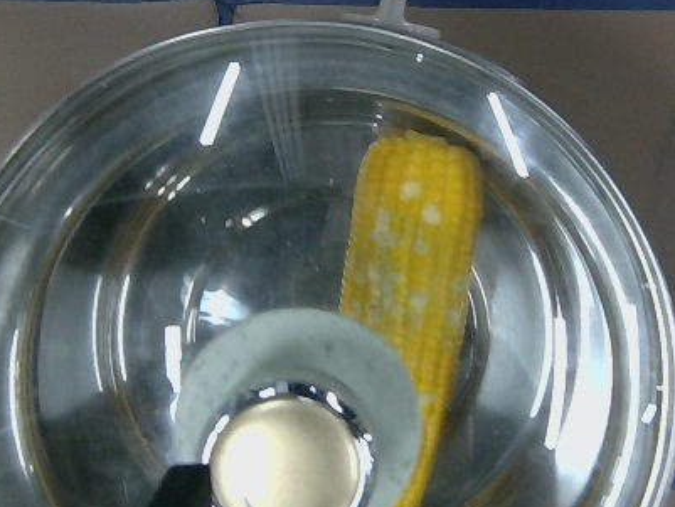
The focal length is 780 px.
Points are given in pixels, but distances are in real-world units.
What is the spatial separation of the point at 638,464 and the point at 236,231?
0.188 m

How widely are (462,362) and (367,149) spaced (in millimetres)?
104

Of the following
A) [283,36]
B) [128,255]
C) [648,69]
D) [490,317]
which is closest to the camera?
[283,36]

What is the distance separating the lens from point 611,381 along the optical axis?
27.3 centimetres

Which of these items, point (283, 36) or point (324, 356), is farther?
point (283, 36)

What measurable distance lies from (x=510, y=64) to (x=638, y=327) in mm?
163

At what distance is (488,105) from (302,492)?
0.426 feet

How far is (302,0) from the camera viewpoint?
37.3 centimetres

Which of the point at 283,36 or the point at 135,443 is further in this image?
the point at 135,443

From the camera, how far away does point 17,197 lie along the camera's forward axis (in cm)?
25.7

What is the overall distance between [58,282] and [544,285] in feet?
0.623

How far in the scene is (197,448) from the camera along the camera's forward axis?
20.9 centimetres

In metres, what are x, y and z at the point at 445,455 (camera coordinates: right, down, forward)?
(0.047, 0.087, 0.342)

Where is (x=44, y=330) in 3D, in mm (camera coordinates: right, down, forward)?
(-103, 27, 286)

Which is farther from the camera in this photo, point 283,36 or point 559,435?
point 559,435

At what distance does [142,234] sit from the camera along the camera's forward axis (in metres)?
0.320

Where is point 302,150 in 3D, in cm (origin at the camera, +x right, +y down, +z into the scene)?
(-1.5, -4.3, 32.5)

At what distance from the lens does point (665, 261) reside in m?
0.375

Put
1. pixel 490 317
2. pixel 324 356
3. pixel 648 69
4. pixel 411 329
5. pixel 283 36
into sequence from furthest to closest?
pixel 648 69
pixel 490 317
pixel 411 329
pixel 283 36
pixel 324 356

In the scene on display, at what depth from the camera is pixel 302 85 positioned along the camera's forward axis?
257 mm

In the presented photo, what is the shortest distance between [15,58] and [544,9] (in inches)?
10.26

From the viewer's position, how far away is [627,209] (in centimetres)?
24.0

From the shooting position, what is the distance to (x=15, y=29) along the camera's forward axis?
387 millimetres
